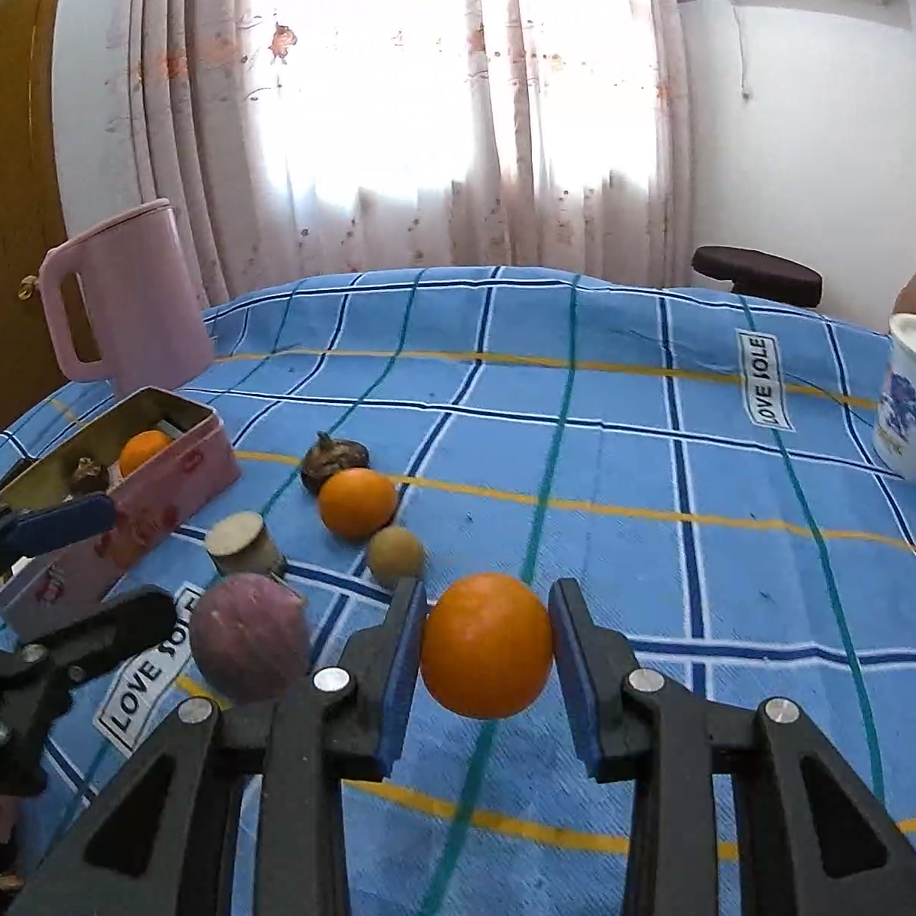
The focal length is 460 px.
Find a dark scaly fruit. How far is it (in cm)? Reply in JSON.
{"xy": [329, 454], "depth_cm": 25.6}
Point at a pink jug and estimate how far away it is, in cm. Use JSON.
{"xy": [129, 264], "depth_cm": 34.1}
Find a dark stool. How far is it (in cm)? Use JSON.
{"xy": [756, 274], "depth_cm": 152.4}
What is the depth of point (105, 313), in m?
0.35
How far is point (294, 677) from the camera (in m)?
0.14
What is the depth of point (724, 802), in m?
0.11
